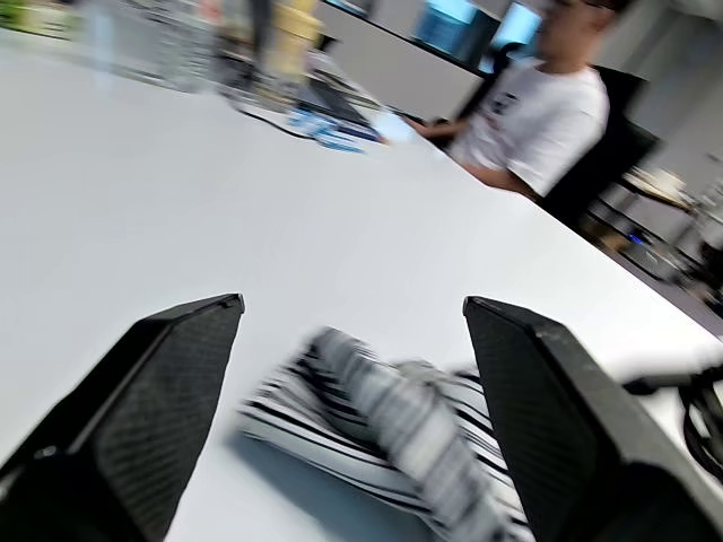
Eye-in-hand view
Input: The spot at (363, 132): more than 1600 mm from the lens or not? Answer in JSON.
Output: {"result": false}
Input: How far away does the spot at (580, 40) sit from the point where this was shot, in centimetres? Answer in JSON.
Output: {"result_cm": 93.6}
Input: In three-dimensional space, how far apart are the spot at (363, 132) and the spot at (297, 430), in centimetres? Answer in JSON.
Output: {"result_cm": 69.5}
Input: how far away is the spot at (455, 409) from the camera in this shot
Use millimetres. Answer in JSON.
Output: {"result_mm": 170}
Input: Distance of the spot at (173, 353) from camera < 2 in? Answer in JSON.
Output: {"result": false}
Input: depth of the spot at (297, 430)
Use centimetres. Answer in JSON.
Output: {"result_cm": 17.0}
